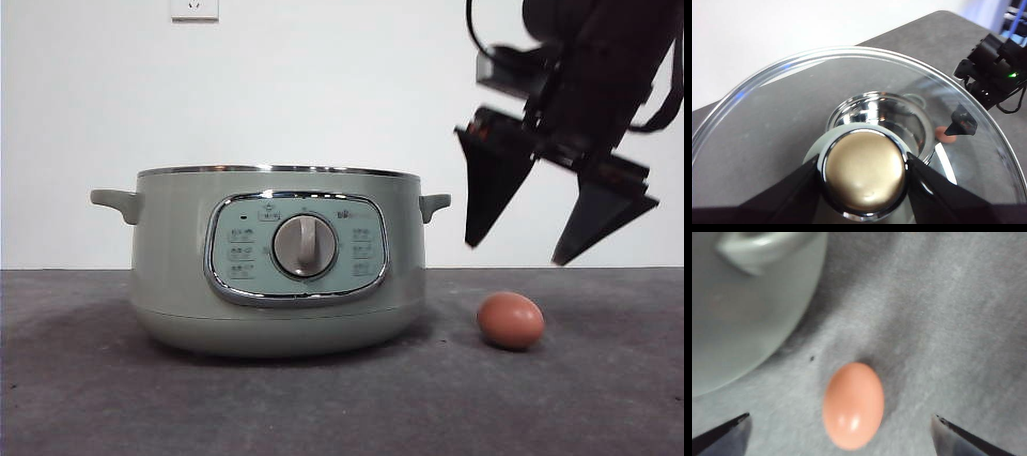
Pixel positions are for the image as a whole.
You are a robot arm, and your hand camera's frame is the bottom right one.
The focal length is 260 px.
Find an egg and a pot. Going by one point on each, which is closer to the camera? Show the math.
Egg: at (853, 405), depth ≈ 16.9 cm
Pot: at (726, 307), depth ≈ 12.1 cm
Depths: 12.1 < 16.9
Closer: pot
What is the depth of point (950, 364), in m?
0.197
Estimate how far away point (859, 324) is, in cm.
21.0
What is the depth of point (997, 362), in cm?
19.2
